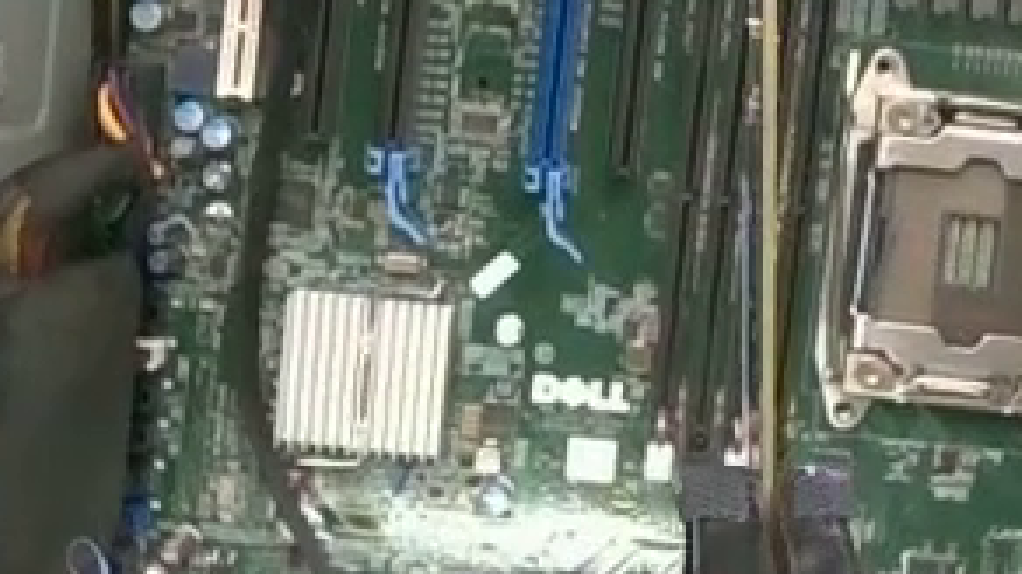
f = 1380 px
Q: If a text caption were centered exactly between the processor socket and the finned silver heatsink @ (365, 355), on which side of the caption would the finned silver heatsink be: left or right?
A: Left
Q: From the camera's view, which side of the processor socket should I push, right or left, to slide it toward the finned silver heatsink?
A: Right
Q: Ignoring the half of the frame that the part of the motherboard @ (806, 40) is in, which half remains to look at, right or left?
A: Left
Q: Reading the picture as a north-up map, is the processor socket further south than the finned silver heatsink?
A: No
